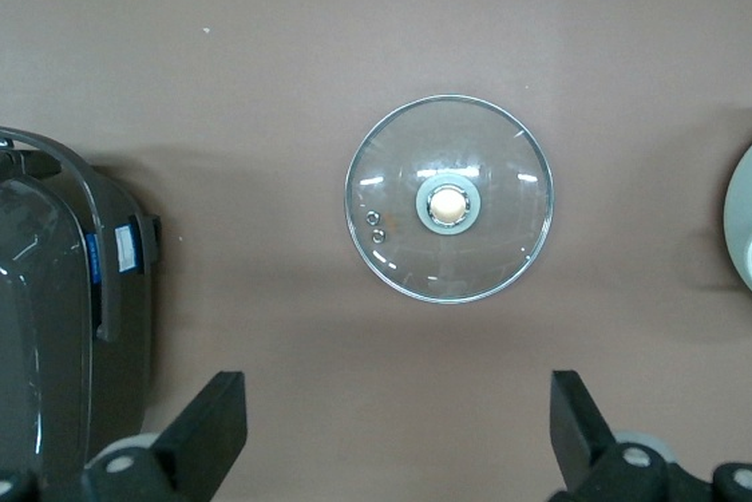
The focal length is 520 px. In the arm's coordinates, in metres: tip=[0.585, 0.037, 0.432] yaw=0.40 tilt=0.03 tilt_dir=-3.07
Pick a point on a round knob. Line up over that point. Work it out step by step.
Round knob: pixel (447, 204)
Spot straight below the gripper: (434, 212)
Gap right in the picture: about 0.015 m
Gap up in the picture: about 0.010 m
Picture right, in the arm's axes = (cos(yaw), sin(yaw)) = (cos(0.40), sin(0.40)) = (0.921, 0.389)
Picture up, in the arm's axes = (-sin(yaw), cos(yaw)) = (-0.389, 0.921)
Move = gap right * picture right + gap up * picture up = 0.015 * (0.921, 0.389) + 0.010 * (-0.389, 0.921) = (0.010, 0.015) m
Target = tip + move = (0.585, 0.037) + (0.010, 0.015) = (0.595, 0.052) m
Length of the move = sqrt(0.010^2 + 0.015^2) = 0.018 m
Lined up before the move (within 0.02 m)? 0.018 < 0.02, so yes
